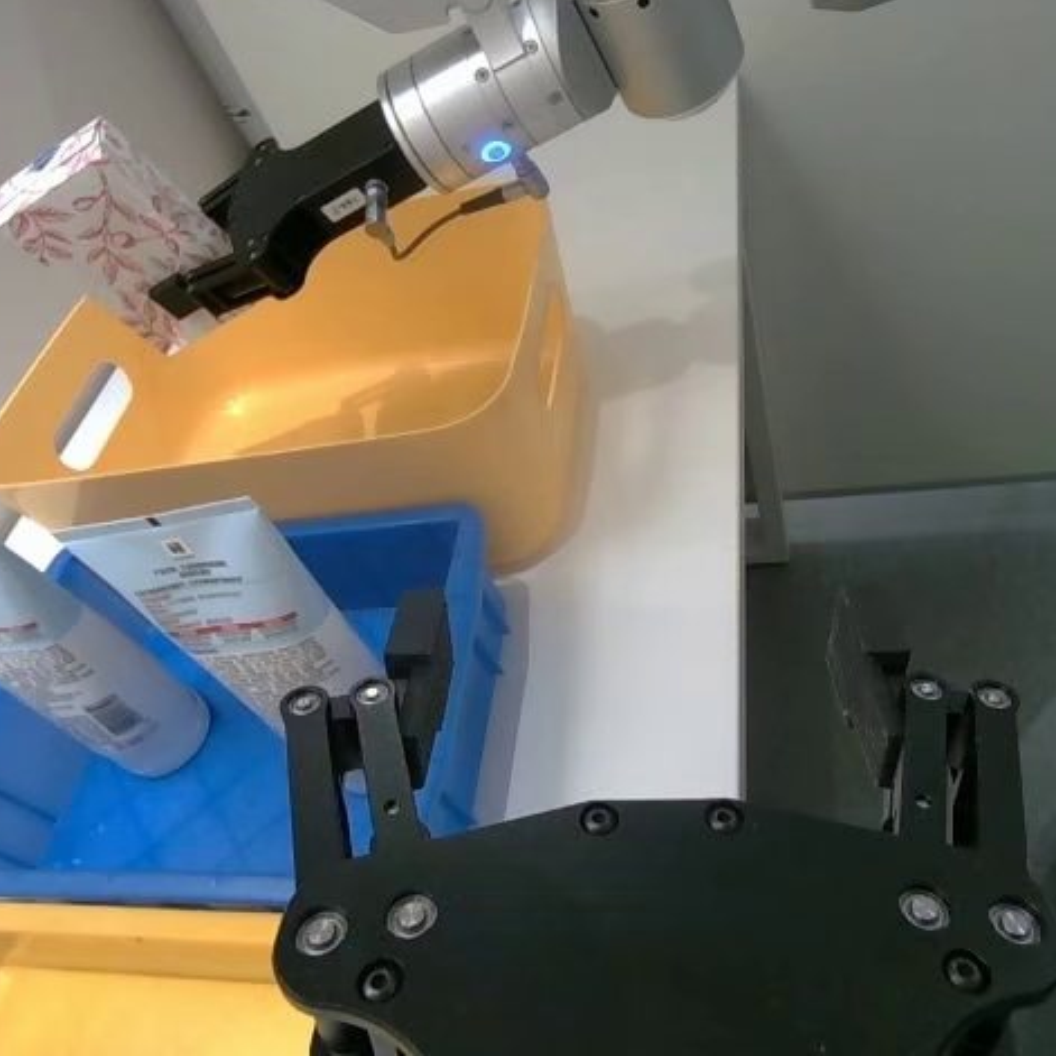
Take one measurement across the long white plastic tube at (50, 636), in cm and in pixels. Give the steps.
Physical span ≈ 5.5 cm
Endpoints: (11, 692), (78, 599)
Span in the image = √((78 − 11)² + (692 − 599)²) = 115 px
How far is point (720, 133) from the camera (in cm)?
90.0
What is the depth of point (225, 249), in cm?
41.8
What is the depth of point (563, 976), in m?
0.101
